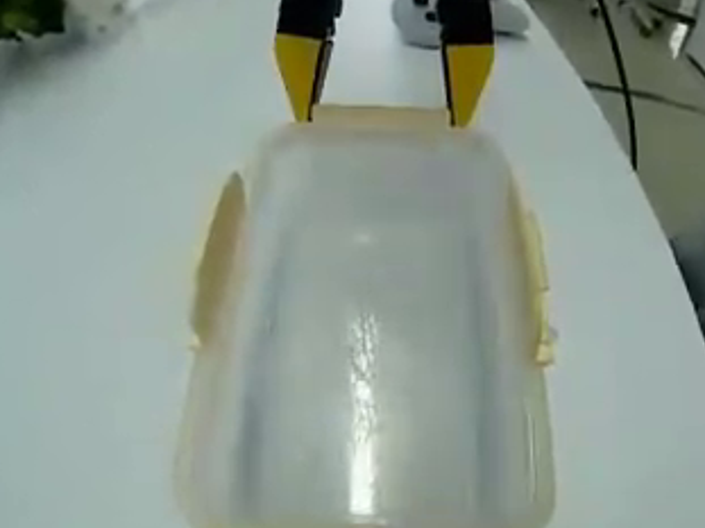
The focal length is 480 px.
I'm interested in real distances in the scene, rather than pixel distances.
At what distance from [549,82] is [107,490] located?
42.7cm

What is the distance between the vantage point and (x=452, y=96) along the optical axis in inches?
7.87

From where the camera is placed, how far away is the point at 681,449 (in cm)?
18.2

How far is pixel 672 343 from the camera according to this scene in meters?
0.218

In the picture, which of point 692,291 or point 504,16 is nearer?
point 692,291

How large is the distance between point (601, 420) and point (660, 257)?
125mm

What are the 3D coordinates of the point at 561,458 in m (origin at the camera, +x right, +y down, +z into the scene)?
(0.092, 0.083, 0.184)

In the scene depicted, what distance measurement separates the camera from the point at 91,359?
0.222m

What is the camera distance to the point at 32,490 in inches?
7.03

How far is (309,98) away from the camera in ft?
0.678

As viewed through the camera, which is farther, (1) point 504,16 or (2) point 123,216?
(1) point 504,16

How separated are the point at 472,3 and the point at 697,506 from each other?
0.249 m

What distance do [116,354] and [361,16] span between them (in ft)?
1.285

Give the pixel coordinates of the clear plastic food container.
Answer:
(363, 350)

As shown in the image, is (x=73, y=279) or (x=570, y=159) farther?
(x=570, y=159)

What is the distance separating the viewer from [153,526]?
0.560ft

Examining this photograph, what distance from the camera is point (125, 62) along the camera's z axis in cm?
42.1

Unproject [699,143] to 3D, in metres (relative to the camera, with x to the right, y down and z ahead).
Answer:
(1.455, -0.585, 1.625)
